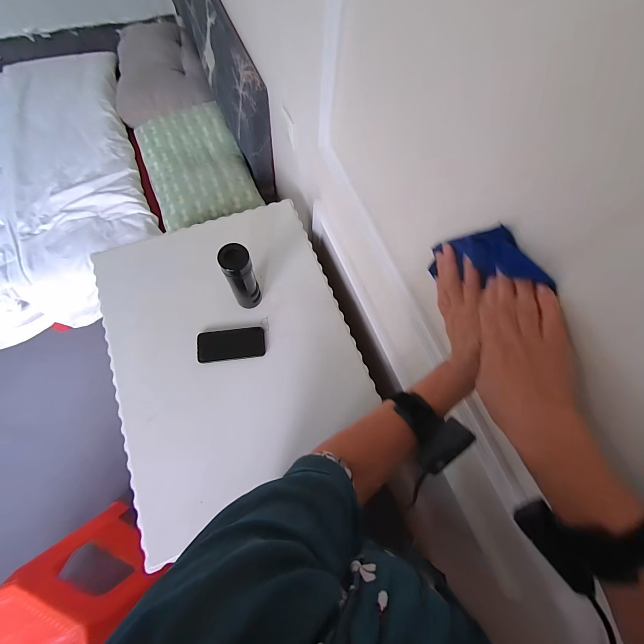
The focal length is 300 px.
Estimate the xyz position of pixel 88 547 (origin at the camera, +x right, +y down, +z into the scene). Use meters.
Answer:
(-0.750, 0.725, 0.961)

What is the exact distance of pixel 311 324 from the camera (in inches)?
32.27

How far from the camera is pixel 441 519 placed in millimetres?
836

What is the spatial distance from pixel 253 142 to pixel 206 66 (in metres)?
0.42

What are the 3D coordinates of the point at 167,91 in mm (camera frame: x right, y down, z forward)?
(-675, -1010, 1312)

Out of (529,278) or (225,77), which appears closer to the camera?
(529,278)

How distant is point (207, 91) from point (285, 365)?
141.3cm

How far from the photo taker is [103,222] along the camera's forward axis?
3.761 feet

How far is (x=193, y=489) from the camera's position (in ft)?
2.60

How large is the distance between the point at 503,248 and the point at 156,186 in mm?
1361

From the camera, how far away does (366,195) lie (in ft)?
1.93

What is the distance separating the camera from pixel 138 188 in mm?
1232

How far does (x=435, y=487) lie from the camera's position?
33.67 inches

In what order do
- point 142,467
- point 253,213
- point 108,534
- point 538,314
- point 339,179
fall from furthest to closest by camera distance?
point 108,534 → point 253,213 → point 142,467 → point 339,179 → point 538,314

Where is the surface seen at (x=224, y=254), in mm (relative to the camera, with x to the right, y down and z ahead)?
(-204, -141, 623)

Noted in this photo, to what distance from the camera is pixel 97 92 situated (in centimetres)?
133.1

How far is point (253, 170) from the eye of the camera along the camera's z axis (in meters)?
1.22

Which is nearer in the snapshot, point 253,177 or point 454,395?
point 454,395

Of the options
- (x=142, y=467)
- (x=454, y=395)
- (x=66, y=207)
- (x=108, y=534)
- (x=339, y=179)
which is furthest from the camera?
(x=66, y=207)

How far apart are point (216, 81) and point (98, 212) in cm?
68.9

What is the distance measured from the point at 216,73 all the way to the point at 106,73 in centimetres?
68.0

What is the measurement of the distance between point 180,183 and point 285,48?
2.126 feet

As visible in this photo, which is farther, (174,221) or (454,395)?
(174,221)
